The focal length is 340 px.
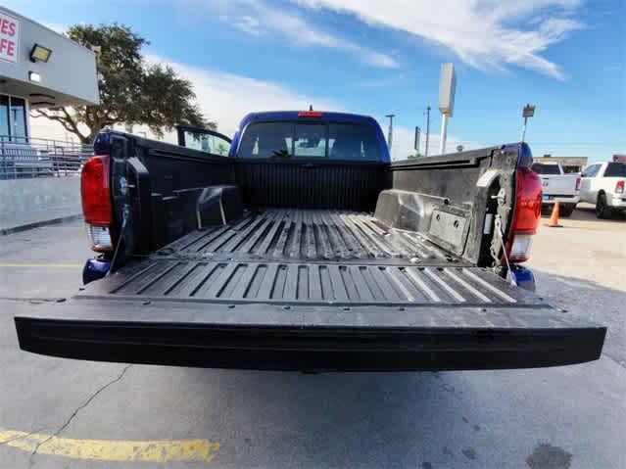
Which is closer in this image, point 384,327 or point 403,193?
point 384,327

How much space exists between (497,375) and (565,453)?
0.77 metres

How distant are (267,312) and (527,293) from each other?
4.35ft

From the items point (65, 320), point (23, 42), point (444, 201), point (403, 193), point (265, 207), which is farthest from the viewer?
point (23, 42)

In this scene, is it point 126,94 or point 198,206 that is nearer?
point 198,206

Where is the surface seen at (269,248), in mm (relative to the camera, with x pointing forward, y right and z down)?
(2614, -332, 105)

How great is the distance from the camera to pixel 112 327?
4.39 feet

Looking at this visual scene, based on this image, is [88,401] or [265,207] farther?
[265,207]

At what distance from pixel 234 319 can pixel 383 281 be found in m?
0.89

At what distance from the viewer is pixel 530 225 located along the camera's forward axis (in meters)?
1.93

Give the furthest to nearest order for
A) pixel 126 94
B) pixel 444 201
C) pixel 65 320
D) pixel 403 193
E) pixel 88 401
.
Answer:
pixel 126 94, pixel 403 193, pixel 444 201, pixel 88 401, pixel 65 320

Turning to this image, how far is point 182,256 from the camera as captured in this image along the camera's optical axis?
7.34ft

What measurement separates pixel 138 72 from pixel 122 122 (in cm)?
436

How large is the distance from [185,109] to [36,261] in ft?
92.8

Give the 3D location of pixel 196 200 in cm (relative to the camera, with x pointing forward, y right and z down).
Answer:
(309, -106, -31)

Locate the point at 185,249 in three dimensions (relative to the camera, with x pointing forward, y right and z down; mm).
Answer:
(2415, -906, 104)

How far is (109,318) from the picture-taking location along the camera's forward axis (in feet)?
4.43

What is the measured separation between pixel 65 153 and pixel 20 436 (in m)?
16.9

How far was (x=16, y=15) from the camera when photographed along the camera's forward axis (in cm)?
1459

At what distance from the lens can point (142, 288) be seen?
1676 millimetres

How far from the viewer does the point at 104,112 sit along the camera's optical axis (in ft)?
92.5

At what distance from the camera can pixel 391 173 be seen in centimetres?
436

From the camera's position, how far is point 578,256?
668 centimetres
